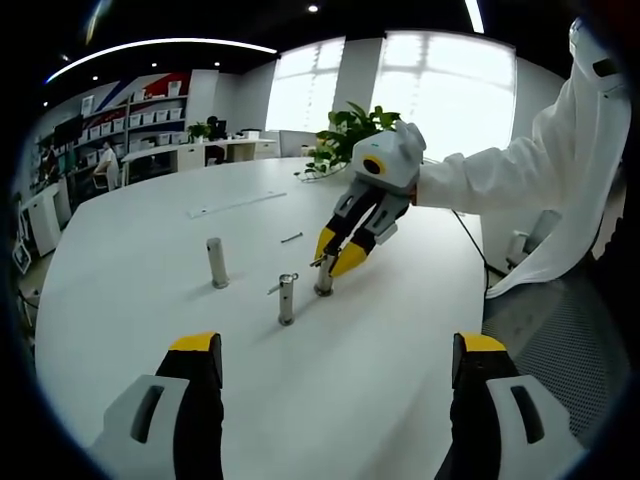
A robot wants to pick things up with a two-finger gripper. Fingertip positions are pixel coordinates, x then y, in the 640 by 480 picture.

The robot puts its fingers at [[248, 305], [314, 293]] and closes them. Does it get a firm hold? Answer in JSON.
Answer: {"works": true}

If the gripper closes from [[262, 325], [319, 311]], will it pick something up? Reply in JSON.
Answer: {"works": false, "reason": "misses"}

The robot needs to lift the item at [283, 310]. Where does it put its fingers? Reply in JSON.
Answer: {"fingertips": [[255, 307], [308, 294]]}

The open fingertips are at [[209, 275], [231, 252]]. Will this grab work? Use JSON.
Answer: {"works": true}

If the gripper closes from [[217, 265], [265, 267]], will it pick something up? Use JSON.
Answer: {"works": false, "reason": "finger_hits_object"}

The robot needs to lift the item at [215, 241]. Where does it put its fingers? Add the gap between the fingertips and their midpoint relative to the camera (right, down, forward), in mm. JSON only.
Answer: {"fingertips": [[202, 264], [232, 259]], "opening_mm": 41, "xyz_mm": [-146, 23, 238]}

